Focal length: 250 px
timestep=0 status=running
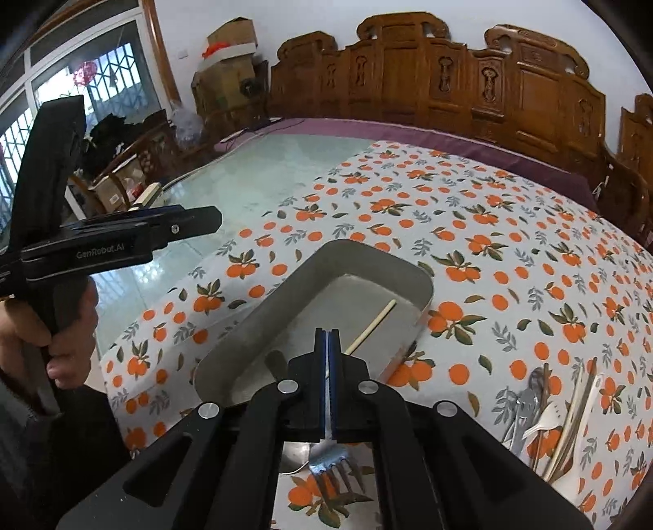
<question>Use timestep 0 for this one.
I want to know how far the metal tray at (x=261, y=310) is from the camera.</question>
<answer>~0.221 metres</answer>
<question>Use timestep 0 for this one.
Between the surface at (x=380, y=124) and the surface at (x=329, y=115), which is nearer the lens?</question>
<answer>the surface at (x=380, y=124)</answer>
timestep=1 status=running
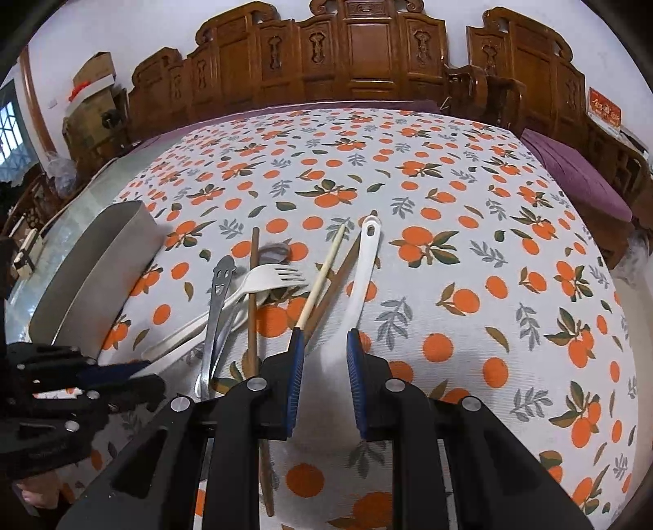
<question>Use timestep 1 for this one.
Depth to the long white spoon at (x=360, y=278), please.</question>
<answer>~0.183 metres</answer>
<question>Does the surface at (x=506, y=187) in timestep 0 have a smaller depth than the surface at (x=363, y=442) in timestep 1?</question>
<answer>no</answer>
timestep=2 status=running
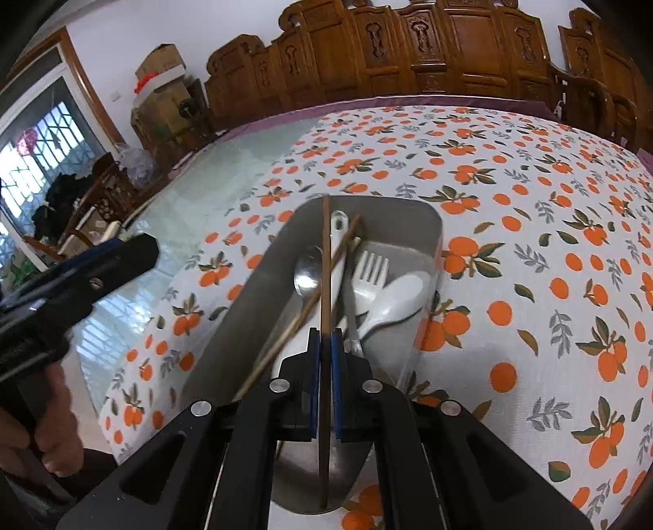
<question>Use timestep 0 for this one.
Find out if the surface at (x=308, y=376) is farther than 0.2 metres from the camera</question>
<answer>no</answer>
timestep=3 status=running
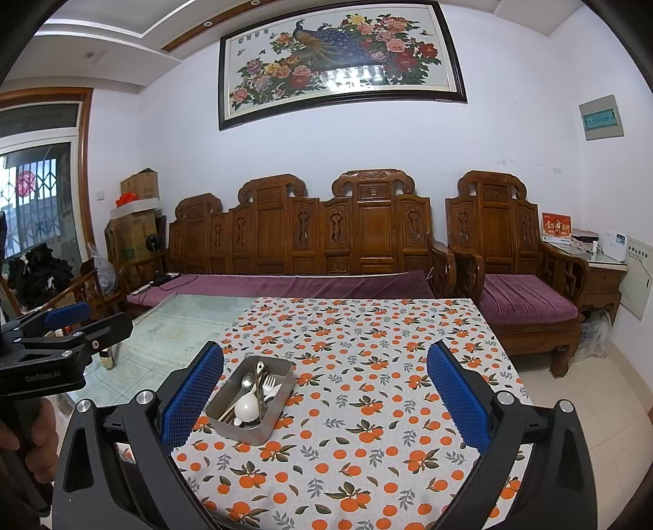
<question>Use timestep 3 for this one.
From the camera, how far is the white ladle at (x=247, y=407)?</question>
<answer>~0.415 metres</answer>
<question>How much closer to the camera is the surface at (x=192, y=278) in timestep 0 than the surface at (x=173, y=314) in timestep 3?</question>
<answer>0.574 metres</answer>
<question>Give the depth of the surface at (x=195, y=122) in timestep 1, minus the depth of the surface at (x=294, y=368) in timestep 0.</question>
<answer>1.087 metres</answer>
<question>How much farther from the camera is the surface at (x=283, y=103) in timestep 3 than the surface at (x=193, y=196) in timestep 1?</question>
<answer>1.149 metres</answer>
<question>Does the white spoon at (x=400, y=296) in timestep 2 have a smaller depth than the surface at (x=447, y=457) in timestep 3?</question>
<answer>yes</answer>
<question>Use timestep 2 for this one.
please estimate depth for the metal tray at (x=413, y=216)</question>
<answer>~0.181 metres</answer>
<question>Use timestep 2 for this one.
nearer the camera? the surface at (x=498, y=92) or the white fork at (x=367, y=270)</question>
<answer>the white fork at (x=367, y=270)</answer>
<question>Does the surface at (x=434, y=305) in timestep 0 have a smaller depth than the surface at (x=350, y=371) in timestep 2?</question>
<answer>no</answer>
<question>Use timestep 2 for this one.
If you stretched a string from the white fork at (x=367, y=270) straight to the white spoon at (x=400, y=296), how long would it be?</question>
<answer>~0.034 metres</answer>
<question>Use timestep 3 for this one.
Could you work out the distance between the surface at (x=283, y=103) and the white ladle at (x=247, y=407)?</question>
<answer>~1.801 metres</answer>
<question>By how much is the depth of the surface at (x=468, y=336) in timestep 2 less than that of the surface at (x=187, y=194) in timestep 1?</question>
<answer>0.161 metres</answer>
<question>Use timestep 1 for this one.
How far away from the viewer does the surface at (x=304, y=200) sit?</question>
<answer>~0.257 metres</answer>
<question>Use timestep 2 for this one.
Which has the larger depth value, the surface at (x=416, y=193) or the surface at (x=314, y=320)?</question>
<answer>the surface at (x=416, y=193)</answer>
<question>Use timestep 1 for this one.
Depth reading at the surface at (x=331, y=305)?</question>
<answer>~0.175 metres</answer>
